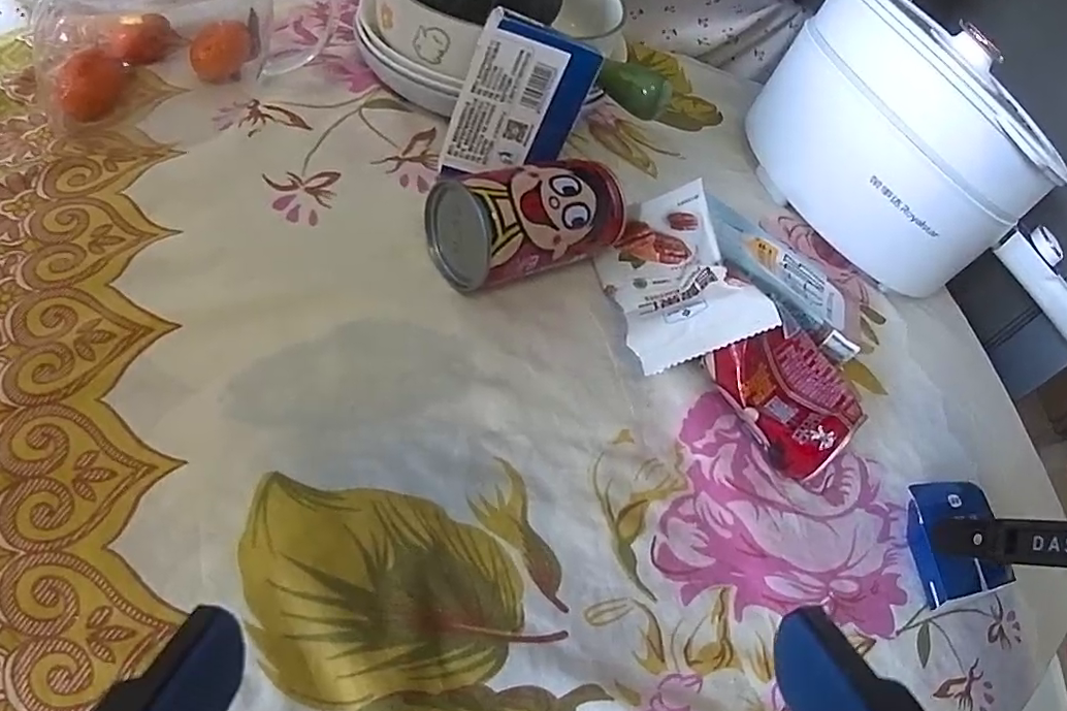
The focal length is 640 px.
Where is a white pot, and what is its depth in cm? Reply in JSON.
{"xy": [886, 132], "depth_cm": 31.6}
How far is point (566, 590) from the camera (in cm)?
23.8
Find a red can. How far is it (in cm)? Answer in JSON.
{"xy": [509, 225], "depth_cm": 25.4}
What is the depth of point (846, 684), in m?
0.082
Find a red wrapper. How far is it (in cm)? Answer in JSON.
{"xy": [789, 393], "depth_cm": 28.1}
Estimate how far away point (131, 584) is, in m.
0.186
